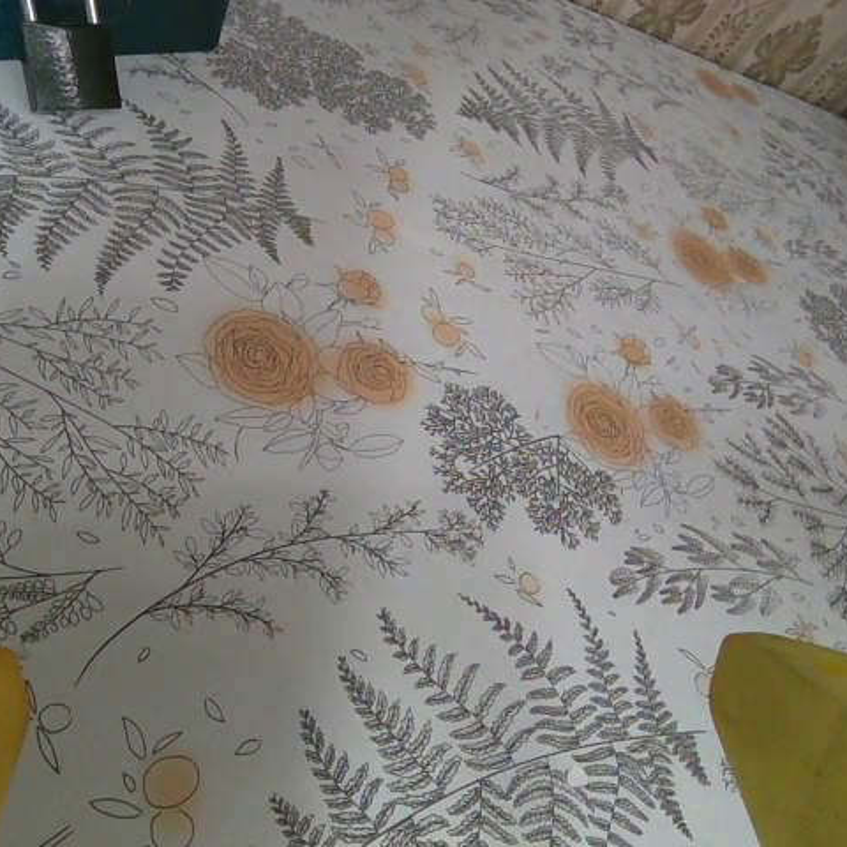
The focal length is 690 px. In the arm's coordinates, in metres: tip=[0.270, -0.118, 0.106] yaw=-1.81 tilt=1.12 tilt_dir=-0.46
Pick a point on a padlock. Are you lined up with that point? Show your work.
Padlock: pixel (71, 60)
Where the gripper would land if it went straight down: (211, 776)
Offset right in the picture ≈ -0.082 m
Offset up in the picture ≈ 0.218 m
Picture right, in the arm's axes = (cos(yaw), sin(yaw)) = (cos(-1.81), sin(-1.81)) = (-0.237, -0.972)
Picture up, in the arm's axes = (-sin(yaw), cos(yaw)) = (0.972, -0.237)
Move = offset right * picture right + offset up * picture up = -0.082 * (-0.237, -0.972) + 0.218 * (0.972, -0.237) = (0.231, 0.028) m
Goal = tip + move = (0.270, -0.118) + (0.231, 0.028) = (0.501, -0.090) m
Distance to move = sqrt(0.231^2 + 0.028^2) = 0.233 m
Lined up (within 0.02 m)? 0.233 >= 0.02, so no
